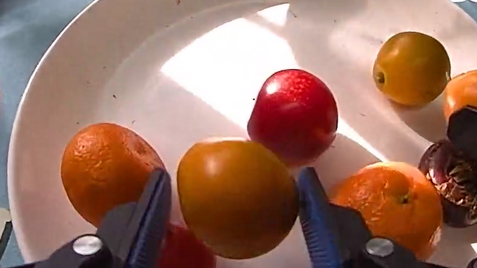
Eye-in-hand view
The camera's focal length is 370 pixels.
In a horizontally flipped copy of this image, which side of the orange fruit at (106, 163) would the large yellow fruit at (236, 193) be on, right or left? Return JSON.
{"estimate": "left"}
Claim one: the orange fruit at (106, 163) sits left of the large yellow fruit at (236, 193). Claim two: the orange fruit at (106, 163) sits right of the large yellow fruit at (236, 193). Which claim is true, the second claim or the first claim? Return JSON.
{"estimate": "the first claim"}
